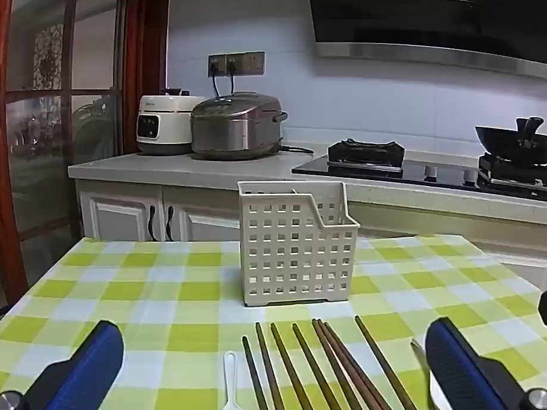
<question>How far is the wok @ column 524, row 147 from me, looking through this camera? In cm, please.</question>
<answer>78.6 centimetres</answer>
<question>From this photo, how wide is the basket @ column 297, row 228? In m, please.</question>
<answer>0.143 metres</answer>
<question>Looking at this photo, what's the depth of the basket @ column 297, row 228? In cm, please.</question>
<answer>43.6 centimetres</answer>
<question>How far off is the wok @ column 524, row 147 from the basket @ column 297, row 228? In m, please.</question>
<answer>0.747 metres</answer>
